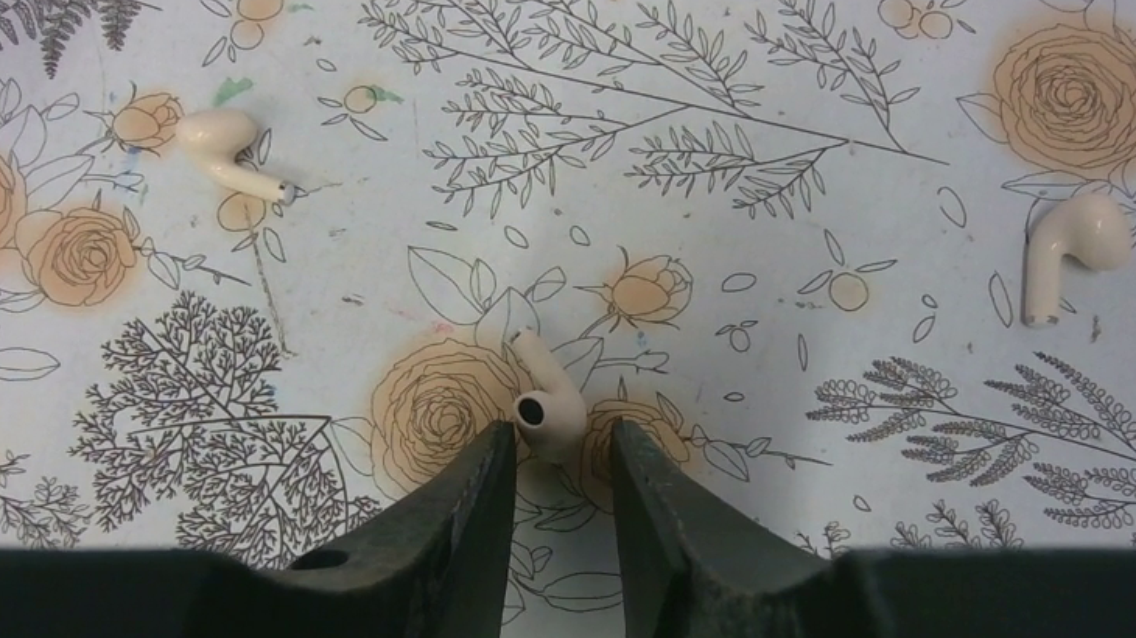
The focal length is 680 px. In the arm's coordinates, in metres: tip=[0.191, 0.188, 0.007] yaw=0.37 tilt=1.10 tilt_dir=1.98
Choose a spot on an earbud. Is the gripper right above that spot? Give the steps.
Earbud: pixel (1083, 231)
Where the gripper would land: (561, 437)
Error right in the picture: about 0.117 m
Error up in the picture: about 0.044 m
Picture right, in the arm's axes = (cos(yaw), sin(yaw)) = (cos(0.37), sin(0.37)) = (0.932, 0.362)
Picture up, in the arm's axes = (-sin(yaw), cos(yaw)) = (-0.362, 0.932)
Move = error right * picture right + error up * picture up = 0.117 * (0.932, 0.362) + 0.044 * (-0.362, 0.932) = (0.093, 0.083) m
New position = tip + move = (0.191, 0.188) + (0.093, 0.083) = (0.284, 0.271) m
Length of the move = sqrt(0.093^2 + 0.083^2) = 0.125 m
Lined up (within 0.02 m)? 0.125 >= 0.02, so no
